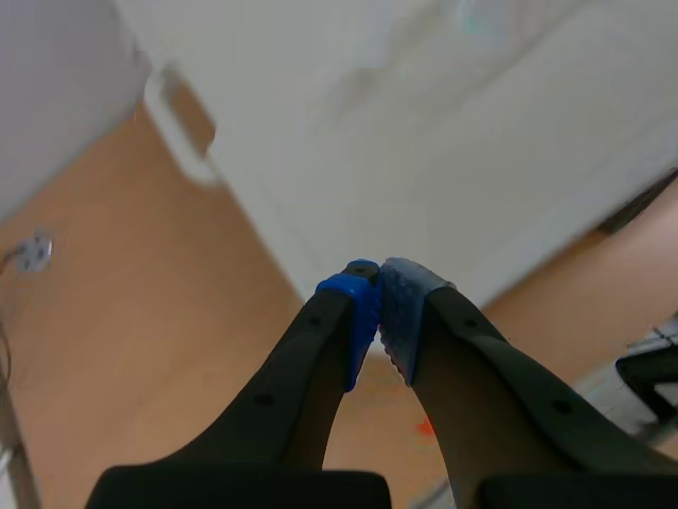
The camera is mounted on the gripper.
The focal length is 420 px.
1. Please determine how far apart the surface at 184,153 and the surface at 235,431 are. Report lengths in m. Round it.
I'd say 0.35 m.
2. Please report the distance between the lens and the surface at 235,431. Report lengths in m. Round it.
0.06 m or so.
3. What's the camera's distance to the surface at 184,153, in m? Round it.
The camera is 0.37 m from the surface at 184,153.
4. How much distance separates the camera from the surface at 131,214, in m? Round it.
About 0.62 m from the camera.
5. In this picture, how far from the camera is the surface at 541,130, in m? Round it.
Roughly 0.25 m from the viewpoint.
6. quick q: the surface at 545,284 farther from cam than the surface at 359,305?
Yes
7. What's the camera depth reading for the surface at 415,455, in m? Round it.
Roughly 0.42 m.
